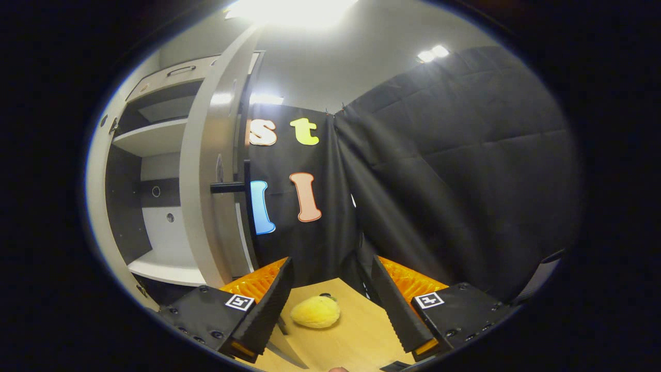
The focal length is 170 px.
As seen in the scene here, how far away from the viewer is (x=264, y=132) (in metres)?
0.865

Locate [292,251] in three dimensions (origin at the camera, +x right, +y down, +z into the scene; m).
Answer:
(-0.204, 0.368, 0.791)

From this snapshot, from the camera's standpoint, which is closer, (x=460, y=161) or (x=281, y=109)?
(x=460, y=161)

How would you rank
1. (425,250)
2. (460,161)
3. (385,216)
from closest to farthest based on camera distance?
1. (460,161)
2. (425,250)
3. (385,216)

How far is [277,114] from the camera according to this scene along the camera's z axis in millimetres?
967

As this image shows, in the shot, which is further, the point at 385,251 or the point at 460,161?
the point at 385,251

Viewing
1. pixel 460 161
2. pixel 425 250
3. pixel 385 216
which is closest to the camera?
pixel 460 161

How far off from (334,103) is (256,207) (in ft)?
3.557

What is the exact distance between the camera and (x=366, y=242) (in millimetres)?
965

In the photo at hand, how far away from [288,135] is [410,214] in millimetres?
868

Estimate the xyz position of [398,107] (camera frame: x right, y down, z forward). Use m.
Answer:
(0.377, -0.516, 0.758)

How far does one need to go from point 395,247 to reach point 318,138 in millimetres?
905

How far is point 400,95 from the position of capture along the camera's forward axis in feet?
2.395

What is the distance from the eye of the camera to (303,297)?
2.092 feet

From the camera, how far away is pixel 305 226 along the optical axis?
85.7cm

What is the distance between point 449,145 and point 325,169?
2.362 ft

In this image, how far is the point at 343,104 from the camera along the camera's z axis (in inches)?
45.91

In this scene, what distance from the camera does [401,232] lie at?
0.772 meters

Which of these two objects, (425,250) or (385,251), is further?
(385,251)

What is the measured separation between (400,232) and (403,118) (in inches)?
26.99

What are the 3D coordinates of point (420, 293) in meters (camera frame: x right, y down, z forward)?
(0.058, 0.076, 0.075)

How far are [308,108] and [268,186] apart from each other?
84.5 cm

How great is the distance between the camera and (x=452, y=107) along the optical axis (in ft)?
1.617
